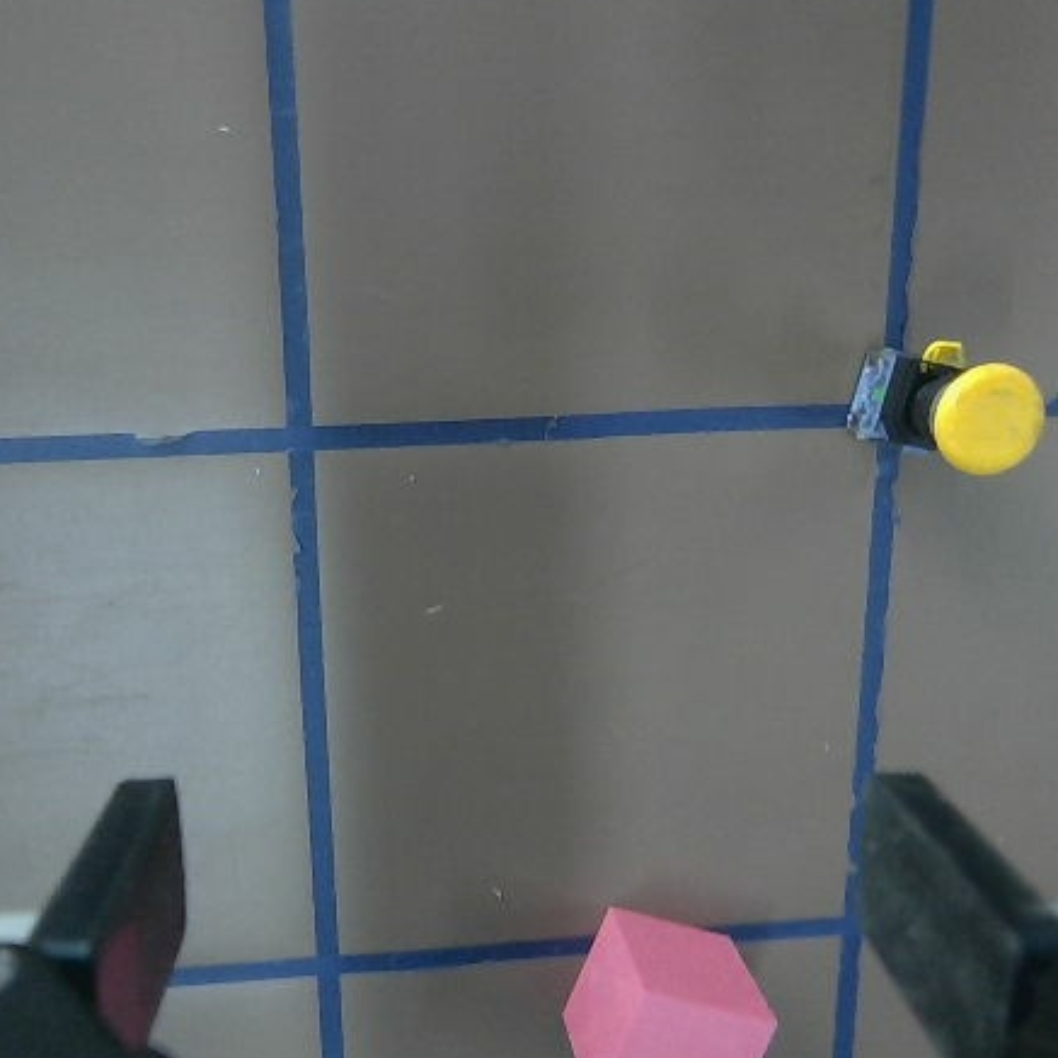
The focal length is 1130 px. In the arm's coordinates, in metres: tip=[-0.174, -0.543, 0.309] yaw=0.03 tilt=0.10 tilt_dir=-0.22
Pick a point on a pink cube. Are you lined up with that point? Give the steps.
Pink cube: pixel (669, 1022)
Spot straight below the gripper: (411, 453)
Offset right in the image: about 0.094 m
Offset up in the image: about -0.223 m
Image right, in the arm's axes = (cos(yaw), sin(yaw)) = (cos(0.03), sin(0.03)) = (1.000, 0.030)
Image up, in the arm's axes = (-sin(yaw), cos(yaw)) = (-0.030, 1.000)
Move = offset right * image right + offset up * image up = 0.094 * (1.000, 0.030) + (-0.223) * (-0.030, 1.000) = (0.101, -0.220) m
Goal = tip + move = (-0.174, -0.543) + (0.101, -0.220) = (-0.073, -0.763) m
Length of the move = sqrt(0.101^2 + (-0.220)^2) = 0.242 m
Lined up (within 0.02 m)? 0.242 >= 0.02, so no
